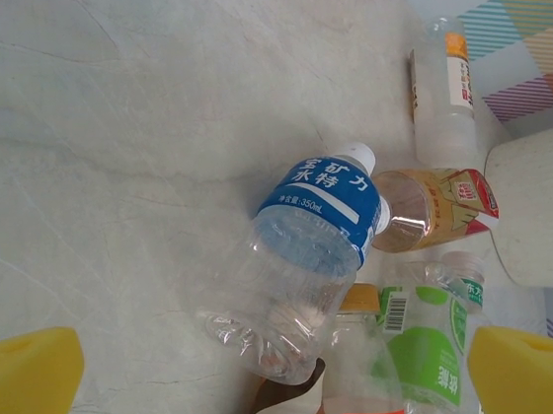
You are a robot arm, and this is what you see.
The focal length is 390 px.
camera range to the spot at column 502, row 350: 8.2 centimetres
proximity winner the spot at column 131, row 256 vs the spot at column 531, row 62: the spot at column 131, row 256
est. distance the spot at column 399, row 38 to the spot at column 132, row 374: 42.2 centimetres
the spot at column 486, row 71 behind the spot at column 117, row 6 (depth): 36.4 centimetres
